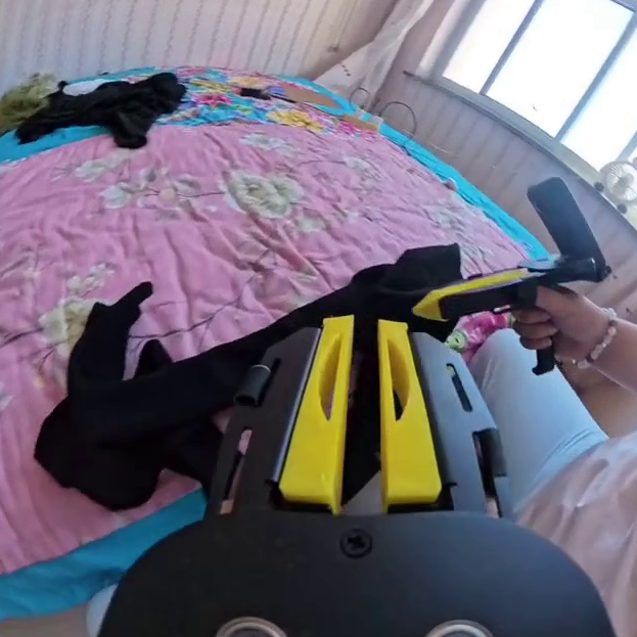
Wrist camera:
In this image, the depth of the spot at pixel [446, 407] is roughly 7.6 cm.
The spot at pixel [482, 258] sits 71.7 cm from the camera.
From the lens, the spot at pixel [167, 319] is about 36.6 cm away.
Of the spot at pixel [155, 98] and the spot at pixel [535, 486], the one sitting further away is the spot at pixel [155, 98].
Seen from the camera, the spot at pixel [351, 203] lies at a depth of 68.9 cm.
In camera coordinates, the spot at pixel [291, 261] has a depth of 50.1 cm.
